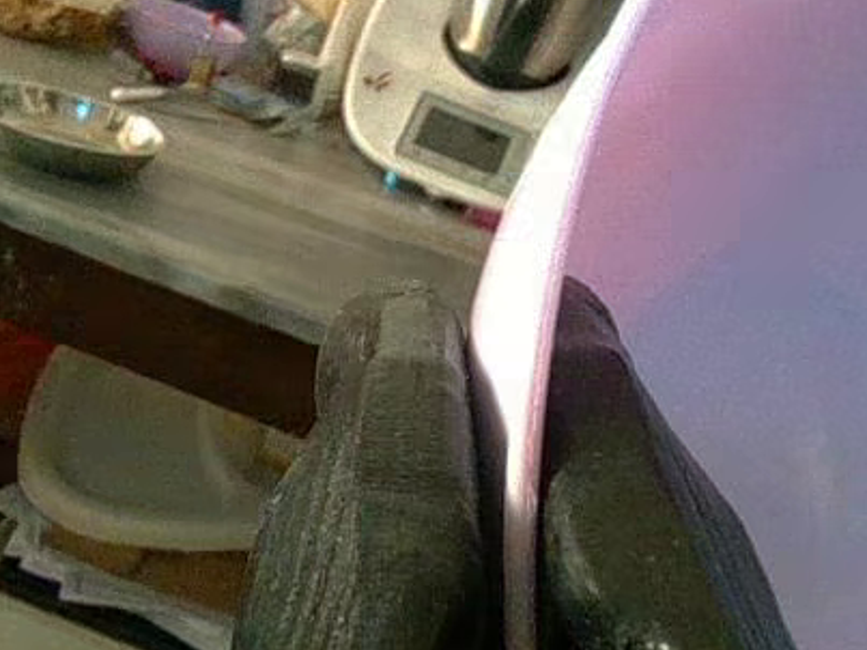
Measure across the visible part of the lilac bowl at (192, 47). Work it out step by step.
Real span ≈ 12.4 cm
Endpoints: (126, 21), (232, 63)
Span in the image = √((232 - 126)² + (63 - 21)²) = 114 px
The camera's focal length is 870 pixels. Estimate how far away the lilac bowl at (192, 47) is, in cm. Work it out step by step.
Depth = focal length × real span / span in the image = 870 × 12.4 / 114 = 94.6 cm
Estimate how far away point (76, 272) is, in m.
0.513
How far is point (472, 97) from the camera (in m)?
0.899
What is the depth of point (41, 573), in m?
0.873
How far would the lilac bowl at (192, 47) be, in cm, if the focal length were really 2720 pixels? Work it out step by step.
Depth = focal length × real span / span in the image = 2720 × 12.4 / 114 = 295.9 cm
